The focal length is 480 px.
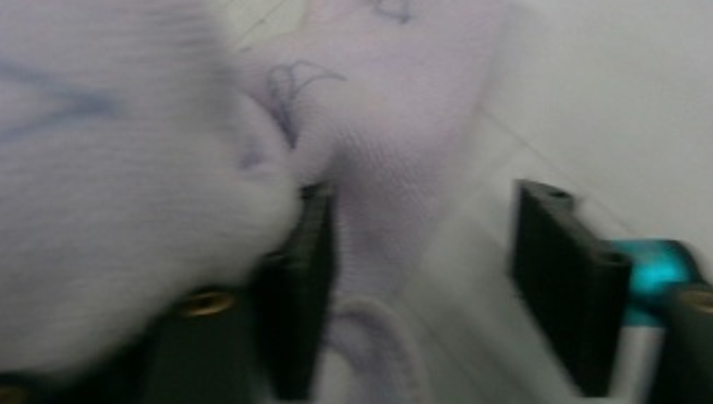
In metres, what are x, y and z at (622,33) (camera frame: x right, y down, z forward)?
(0.068, -0.043, 0.119)

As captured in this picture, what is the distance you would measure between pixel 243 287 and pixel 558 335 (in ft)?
0.165

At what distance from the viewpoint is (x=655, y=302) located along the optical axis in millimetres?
65

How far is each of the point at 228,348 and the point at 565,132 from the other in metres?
0.092

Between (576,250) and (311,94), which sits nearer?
(576,250)

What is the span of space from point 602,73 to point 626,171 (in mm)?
28

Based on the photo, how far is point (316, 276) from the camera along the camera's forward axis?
0.082 m

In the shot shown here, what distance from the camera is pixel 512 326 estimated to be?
0.101 metres

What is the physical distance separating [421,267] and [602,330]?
46mm

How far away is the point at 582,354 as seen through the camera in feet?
0.219

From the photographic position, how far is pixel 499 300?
10.4 cm

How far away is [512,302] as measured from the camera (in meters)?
0.103

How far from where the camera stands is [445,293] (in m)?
0.109

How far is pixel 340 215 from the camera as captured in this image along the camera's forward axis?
0.106 meters

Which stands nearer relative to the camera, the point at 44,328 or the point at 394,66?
the point at 44,328

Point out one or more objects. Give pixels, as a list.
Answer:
- towel [53, 160]

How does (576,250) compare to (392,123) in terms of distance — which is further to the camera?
(392,123)

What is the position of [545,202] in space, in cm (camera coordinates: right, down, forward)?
(3.2, 0.0, 7.9)
